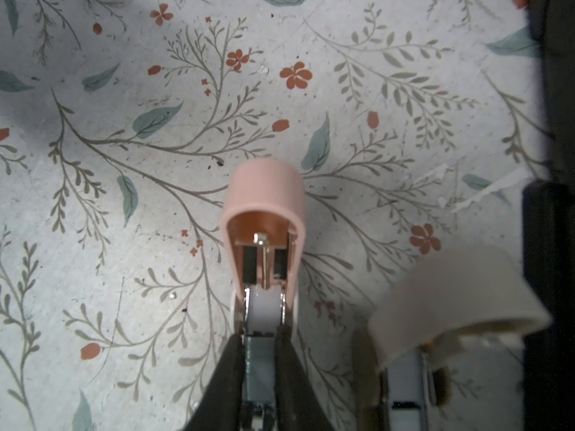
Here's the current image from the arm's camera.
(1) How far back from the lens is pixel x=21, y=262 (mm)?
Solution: It's 117mm away.
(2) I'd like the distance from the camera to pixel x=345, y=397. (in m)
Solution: Close to 0.117m.
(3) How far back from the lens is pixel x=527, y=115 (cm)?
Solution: About 13.8cm from the camera.
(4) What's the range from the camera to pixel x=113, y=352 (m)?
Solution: Roughly 0.114m from the viewpoint.
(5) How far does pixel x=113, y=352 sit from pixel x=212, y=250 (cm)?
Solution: The distance is about 6.9cm.
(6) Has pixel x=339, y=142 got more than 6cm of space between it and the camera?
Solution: Yes
